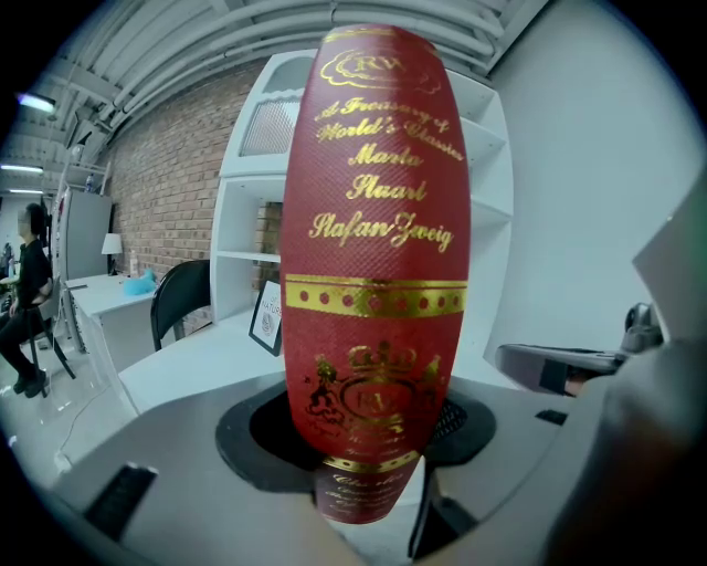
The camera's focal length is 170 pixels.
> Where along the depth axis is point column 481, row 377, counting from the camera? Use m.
About 0.40m from the camera.
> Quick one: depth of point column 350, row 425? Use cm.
It's 5cm away.
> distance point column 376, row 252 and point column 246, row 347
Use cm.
About 53cm, straight-line.
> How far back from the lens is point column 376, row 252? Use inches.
It's about 2in away.
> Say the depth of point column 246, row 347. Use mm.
421mm, roughly.
